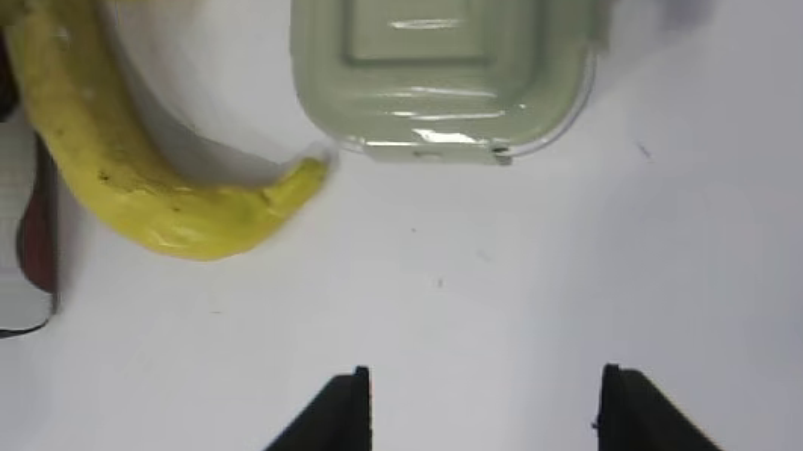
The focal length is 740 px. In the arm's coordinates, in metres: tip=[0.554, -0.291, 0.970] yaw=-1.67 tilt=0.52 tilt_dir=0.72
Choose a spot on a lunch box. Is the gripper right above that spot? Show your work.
Lunch box: pixel (442, 35)
Going straight down, the gripper lands at: (642, 302)
Error right in the image ≈ -0.052 m
Error up in the image ≈ 0.086 m
Image right, in the arm's axes = (cos(yaw), sin(yaw)) = (cos(-1.67), sin(-1.67)) = (-0.099, -0.995)
Image up, in the arm's axes = (-sin(yaw), cos(yaw)) = (0.995, -0.099)
Move = error right × image right + error up × image up = -0.052 × (-0.099, -0.995) + 0.086 × (0.995, -0.099) = (0.091, 0.043) m
Goal = tip + move = (0.554, -0.291) + (0.091, 0.043) = (0.645, -0.248) m
Distance to move = √(0.091² + 0.043²) = 0.101 m
Lined up (within 0.02 m)? 0.101 ≥ 0.02, so no
